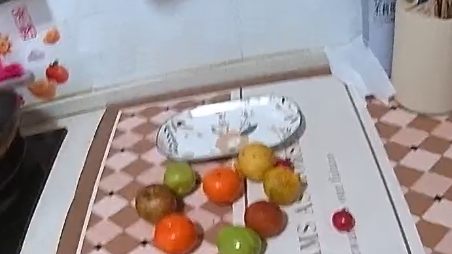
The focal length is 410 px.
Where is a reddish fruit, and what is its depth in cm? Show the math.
Pixel: (263, 218)
Edge pixels: (248, 205), (282, 231)
Apparent size = sqrt((282 - 248)^2 + (231 - 205)^2) = 43 px
Physical size: about 6.1 cm
Depth = focal length * physical size / apparent size = 410 * 6.1 / 43 = 58.2 cm
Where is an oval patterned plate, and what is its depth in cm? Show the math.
Pixel: (267, 122)
Edge pixels: (156, 137), (304, 119)
Apparent size = sqrt((304 - 156)^2 + (137 - 119)^2) = 149 px
Physical size: about 28.8 cm
Depth = focal length * physical size / apparent size = 410 * 28.8 / 149 = 79.2 cm
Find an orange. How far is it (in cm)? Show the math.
Pixel: (175, 232)
Edge pixels: (158, 219), (192, 251)
Apparent size = sqrt((192 - 158)^2 + (251 - 219)^2) = 47 px
Physical size: about 6.9 cm
Depth = focal length * physical size / apparent size = 410 * 6.9 / 47 = 60.2 cm
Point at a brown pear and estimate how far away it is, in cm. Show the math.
Pixel: (154, 203)
Edge pixels: (136, 212), (173, 192)
Apparent size = sqrt((173 - 136)^2 + (212 - 192)^2) = 42 px
Physical size: about 6.7 cm
Depth = focal length * physical size / apparent size = 410 * 6.7 / 42 = 65.4 cm
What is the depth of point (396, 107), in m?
0.78
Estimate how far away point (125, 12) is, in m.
0.80
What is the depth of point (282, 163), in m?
0.67
